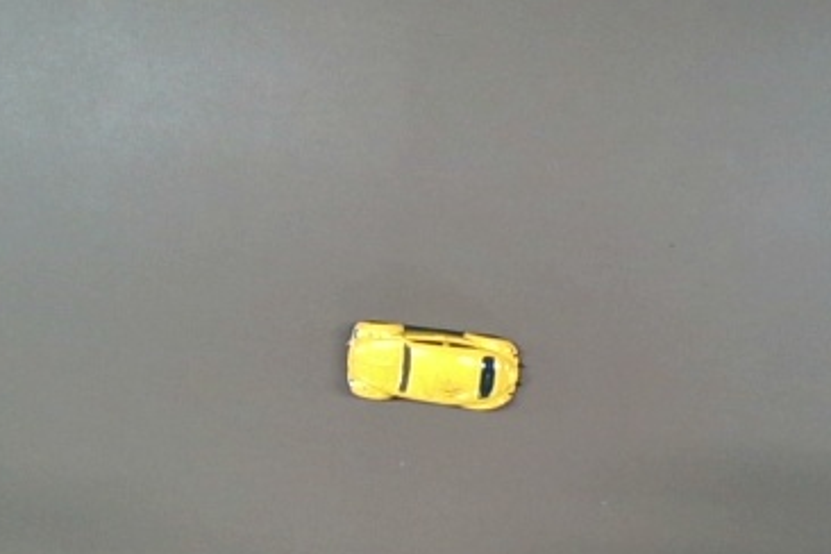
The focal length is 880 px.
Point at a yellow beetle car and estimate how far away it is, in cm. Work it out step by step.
Position in the image: (468, 371)
Edges: (349, 357), (518, 375)
Span in pixels = √((518 − 349)² + (375 − 357)²) = 170 px
True span ≈ 10.3 cm
Distance from the camera = focal length × true span / span in pixels = 880 × 10.3 / 170 = 53.3 cm
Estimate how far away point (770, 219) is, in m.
0.544
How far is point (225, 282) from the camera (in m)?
0.561
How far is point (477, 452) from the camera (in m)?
0.568
